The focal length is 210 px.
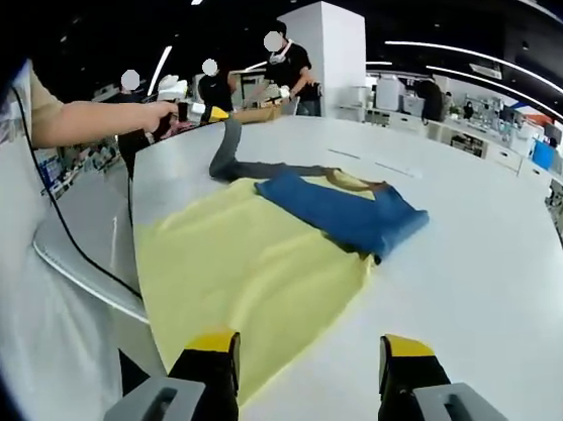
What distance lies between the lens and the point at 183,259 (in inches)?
10.70

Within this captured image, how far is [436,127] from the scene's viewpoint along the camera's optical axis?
198.1 centimetres

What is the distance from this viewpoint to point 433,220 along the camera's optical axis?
0.287 meters

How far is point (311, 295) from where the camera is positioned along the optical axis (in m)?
0.201

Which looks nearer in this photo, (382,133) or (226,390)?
(226,390)

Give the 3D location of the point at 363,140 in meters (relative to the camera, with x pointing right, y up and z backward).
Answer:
(0.298, 0.268, -0.731)

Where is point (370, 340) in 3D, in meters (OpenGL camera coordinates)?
(0.074, -0.111, -0.147)

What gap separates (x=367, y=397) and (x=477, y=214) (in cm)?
39.4

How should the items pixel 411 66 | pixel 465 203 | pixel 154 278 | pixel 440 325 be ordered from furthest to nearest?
pixel 411 66 → pixel 465 203 → pixel 154 278 → pixel 440 325

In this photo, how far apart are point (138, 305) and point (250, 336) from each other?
0.552ft

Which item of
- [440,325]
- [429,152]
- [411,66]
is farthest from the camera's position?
[411,66]

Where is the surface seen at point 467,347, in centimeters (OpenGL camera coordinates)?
(16.8, -12.2, -10.7)

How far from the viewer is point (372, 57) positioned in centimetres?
462.5

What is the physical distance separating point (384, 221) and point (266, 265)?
17.4 cm

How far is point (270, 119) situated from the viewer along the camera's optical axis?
4.545 feet

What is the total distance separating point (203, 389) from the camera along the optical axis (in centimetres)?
5.1

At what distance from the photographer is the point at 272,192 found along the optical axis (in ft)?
1.306

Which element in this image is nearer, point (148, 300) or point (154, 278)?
point (148, 300)

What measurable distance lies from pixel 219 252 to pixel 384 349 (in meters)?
0.240

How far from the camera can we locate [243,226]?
0.321 meters

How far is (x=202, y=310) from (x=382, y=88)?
2772mm

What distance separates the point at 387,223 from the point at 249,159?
1.542 feet

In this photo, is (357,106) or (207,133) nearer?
(207,133)
